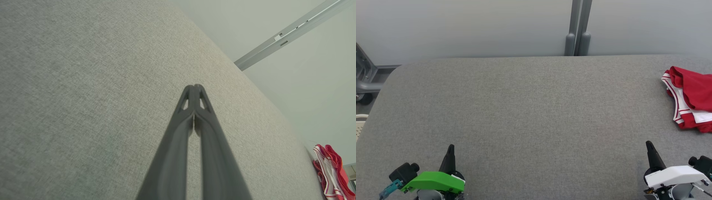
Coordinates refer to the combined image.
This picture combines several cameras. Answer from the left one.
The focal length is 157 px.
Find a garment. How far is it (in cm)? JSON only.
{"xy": [331, 174], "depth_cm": 44.1}
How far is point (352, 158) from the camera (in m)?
1.07
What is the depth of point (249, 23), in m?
0.68
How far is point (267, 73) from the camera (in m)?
0.82
